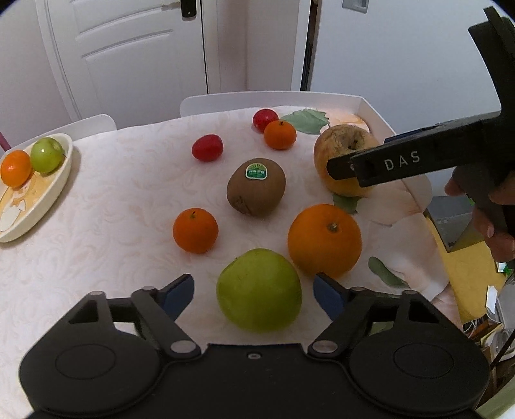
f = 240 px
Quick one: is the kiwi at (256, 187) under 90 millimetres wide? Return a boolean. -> True
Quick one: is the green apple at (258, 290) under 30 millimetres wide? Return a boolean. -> False
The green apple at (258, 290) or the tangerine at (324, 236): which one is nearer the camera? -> The green apple
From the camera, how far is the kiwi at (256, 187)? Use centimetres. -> Roughly 19.7 centimetres
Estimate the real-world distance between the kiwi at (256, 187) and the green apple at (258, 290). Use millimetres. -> Roughly 95 millimetres
